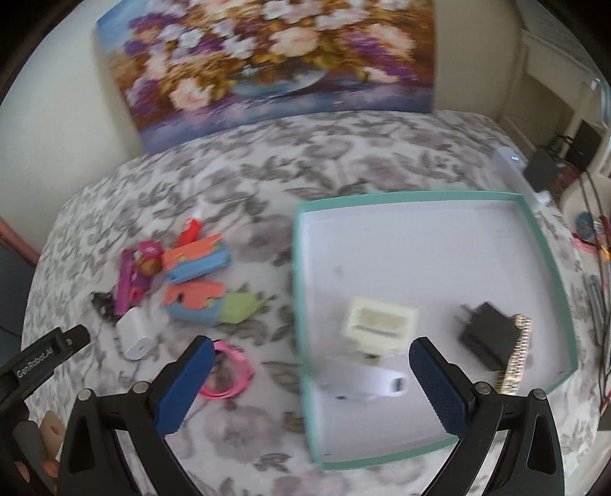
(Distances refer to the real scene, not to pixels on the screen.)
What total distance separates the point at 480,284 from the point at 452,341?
6.9cm

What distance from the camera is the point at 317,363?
18.3 cm

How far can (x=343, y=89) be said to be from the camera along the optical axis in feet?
1.022

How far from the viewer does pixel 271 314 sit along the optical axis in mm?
209

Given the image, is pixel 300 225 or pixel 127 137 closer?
pixel 300 225

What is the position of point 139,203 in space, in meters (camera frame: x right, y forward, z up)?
(-0.293, 0.315, 0.112)

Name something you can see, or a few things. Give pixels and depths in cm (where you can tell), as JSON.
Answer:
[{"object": "cream box", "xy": [379, 324], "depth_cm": 16.2}, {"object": "pink band", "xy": [228, 370]}, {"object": "black plug", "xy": [487, 336], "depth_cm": 14.5}, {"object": "tray", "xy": [305, 343], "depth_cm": 17.2}]

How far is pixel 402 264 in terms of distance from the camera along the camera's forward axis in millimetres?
210

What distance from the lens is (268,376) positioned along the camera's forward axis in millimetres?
185

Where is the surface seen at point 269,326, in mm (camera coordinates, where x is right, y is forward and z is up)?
(-36, 204, -51)

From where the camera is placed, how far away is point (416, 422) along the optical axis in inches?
5.86

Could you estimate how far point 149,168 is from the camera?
0.360 m

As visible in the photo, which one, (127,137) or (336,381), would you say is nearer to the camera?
(336,381)

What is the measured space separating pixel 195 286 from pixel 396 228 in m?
0.209

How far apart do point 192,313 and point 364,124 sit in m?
0.360

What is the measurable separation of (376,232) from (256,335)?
0.498 feet

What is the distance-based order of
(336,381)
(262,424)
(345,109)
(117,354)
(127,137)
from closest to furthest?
(336,381) < (262,424) < (117,354) < (345,109) < (127,137)

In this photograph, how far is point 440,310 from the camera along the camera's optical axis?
0.613 ft
